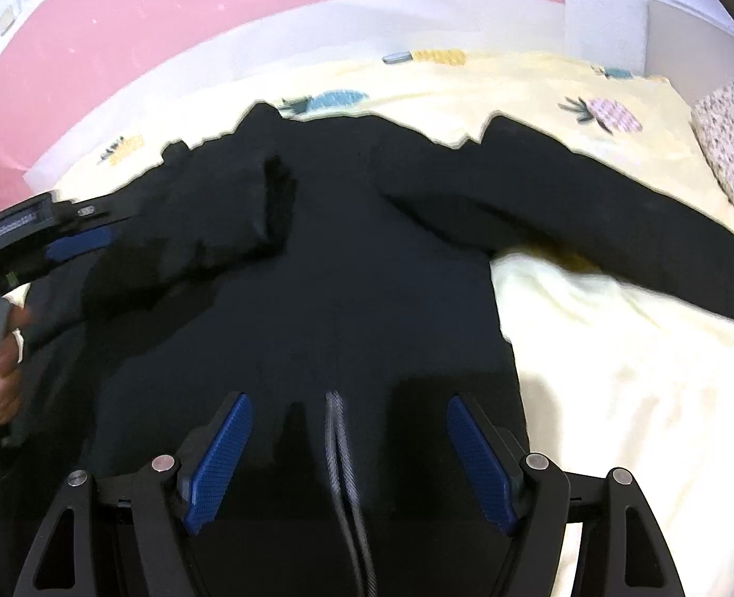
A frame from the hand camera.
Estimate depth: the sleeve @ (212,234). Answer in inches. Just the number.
8.5

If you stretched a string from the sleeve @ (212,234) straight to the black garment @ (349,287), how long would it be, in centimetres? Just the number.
11.1

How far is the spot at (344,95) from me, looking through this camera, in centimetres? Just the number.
46.1

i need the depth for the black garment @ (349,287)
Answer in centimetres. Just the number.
19.5

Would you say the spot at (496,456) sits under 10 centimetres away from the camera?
Yes.

